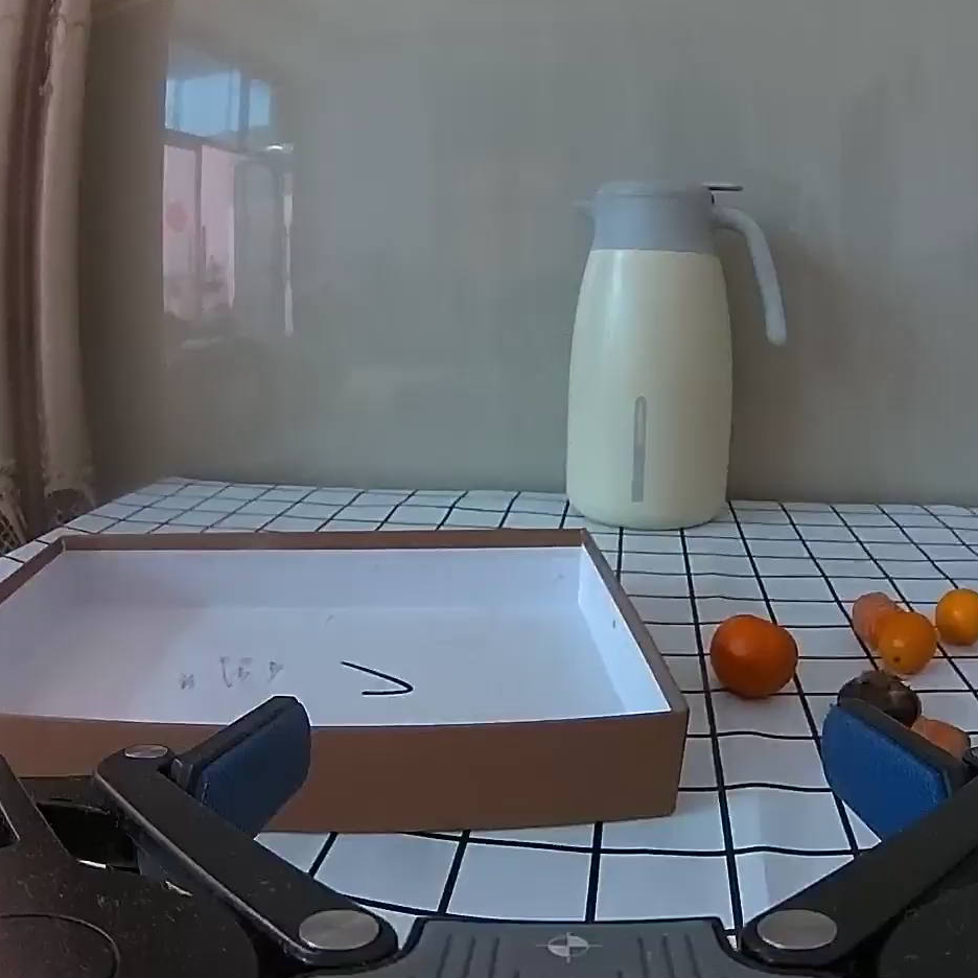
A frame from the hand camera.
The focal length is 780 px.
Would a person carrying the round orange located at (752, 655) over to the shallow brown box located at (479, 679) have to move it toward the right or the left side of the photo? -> left
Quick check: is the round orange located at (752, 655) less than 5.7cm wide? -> Yep.
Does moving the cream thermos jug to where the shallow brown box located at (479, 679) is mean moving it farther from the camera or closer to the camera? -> closer
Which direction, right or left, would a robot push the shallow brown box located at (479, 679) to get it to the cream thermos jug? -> right
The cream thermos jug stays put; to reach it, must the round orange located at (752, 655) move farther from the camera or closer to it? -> farther
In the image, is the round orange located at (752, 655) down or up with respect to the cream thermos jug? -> down
